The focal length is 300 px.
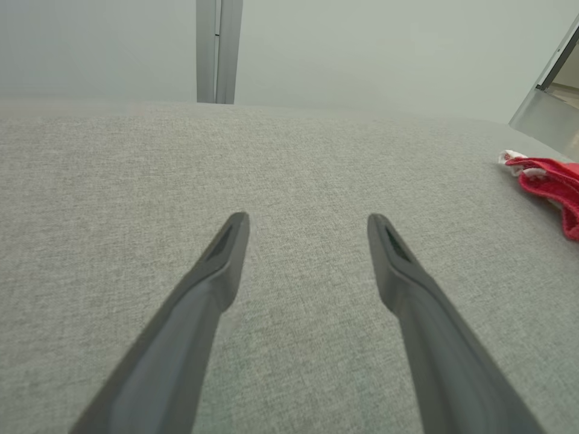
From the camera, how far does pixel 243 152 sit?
9.19 inches

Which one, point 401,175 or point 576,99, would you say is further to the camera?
point 576,99

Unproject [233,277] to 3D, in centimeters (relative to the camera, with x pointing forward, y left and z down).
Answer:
(8.7, 1.6, 1.8)

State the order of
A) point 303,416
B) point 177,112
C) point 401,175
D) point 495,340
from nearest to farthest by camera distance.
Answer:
point 303,416 → point 495,340 → point 401,175 → point 177,112

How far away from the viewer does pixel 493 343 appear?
14.8 centimetres

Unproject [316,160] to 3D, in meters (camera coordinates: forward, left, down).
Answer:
(0.246, -0.024, -0.048)

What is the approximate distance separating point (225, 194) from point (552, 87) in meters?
4.746

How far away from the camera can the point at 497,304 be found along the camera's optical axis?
0.547ft

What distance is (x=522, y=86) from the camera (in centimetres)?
86.8

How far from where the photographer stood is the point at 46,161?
0.599 feet

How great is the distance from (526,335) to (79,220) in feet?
0.810

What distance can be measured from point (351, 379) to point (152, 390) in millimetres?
90

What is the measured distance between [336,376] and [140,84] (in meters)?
0.597

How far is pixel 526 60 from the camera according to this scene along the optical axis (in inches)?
31.46

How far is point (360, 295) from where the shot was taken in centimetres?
15.2

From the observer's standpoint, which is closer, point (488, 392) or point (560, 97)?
point (488, 392)

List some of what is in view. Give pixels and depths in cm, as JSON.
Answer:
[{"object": "grey post", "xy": [218, 50], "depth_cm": 54.8}]

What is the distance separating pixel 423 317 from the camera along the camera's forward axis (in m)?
0.067
